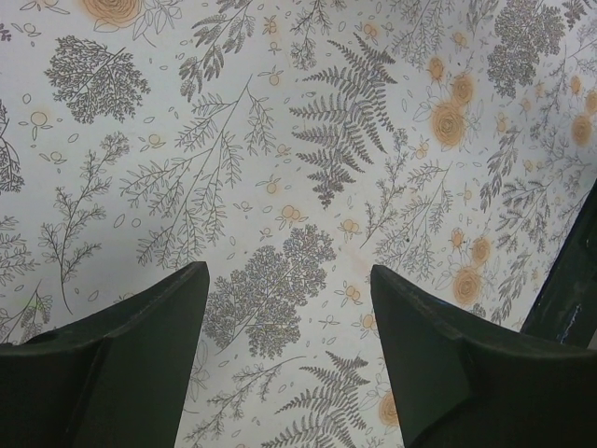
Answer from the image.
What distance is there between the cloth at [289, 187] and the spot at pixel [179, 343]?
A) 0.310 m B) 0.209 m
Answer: B
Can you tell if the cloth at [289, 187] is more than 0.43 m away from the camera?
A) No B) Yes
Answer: A
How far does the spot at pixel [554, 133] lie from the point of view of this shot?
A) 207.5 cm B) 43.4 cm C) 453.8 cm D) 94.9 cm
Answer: B
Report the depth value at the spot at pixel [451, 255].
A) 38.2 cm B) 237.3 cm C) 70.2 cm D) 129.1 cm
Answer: A
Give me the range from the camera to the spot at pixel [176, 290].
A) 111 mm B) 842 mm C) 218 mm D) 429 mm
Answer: A
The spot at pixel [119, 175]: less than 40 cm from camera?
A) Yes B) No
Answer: A
